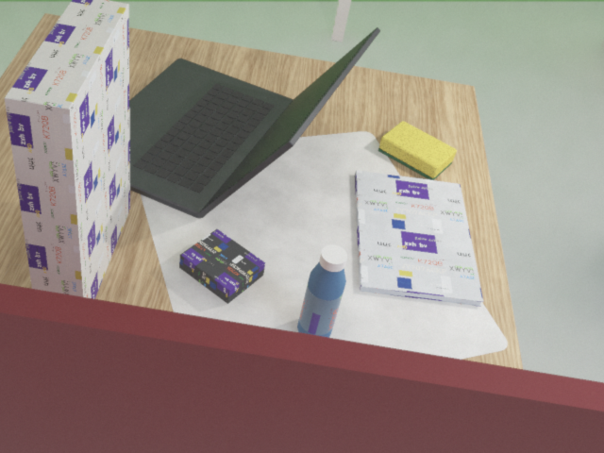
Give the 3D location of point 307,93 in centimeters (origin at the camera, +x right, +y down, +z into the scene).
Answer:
(0.8, -20.7, 115.5)

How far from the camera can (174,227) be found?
101.9 cm

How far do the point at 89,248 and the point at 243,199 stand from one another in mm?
302

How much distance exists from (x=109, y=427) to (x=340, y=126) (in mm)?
859

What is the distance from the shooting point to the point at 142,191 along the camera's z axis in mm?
1048

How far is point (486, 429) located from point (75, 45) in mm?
545

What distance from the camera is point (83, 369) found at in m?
0.427

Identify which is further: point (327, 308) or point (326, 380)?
point (327, 308)

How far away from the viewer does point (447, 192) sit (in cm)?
115.1

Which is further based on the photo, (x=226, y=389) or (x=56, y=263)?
(x=56, y=263)

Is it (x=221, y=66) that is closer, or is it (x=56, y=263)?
(x=56, y=263)

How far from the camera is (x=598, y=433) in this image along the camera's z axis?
1.407 feet

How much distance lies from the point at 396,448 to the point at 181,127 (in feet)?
2.632

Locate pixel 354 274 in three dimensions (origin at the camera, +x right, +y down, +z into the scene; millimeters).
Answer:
(71, 65, 1009)

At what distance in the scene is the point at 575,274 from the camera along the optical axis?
235.2 cm

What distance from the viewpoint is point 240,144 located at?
1.154m

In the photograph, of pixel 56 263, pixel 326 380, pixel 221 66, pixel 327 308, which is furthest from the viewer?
pixel 221 66

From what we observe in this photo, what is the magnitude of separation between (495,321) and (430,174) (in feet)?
0.934

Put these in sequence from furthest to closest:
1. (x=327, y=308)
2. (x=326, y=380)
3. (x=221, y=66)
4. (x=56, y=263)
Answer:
(x=221, y=66) → (x=327, y=308) → (x=56, y=263) → (x=326, y=380)

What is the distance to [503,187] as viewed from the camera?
2618 mm

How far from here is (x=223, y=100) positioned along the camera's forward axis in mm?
1233

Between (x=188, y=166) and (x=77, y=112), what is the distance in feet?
1.331

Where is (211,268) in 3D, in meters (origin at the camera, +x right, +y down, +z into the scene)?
(-0.115, 0.053, 0.940)
